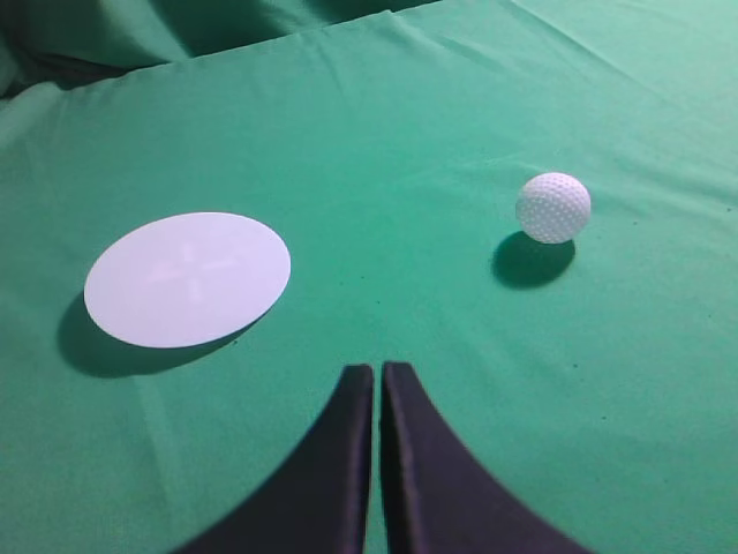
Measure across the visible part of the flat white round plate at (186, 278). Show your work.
Real size ≈ 11.7 cm
Edge pixels: (89, 312), (285, 247)
Size in pixels = √((285 - 89)² + (312 - 247)²) = 206 px
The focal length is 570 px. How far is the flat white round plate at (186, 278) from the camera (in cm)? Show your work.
Distance from the camera = focal length × real size / size in pixels = 570 × 11.7 / 206 = 32.4 cm
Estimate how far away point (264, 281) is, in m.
0.339
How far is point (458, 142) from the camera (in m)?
0.438
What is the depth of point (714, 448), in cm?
22.8
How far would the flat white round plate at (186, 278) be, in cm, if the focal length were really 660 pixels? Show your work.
Distance from the camera = focal length × real size / size in pixels = 660 × 11.7 / 206 = 37.5 cm
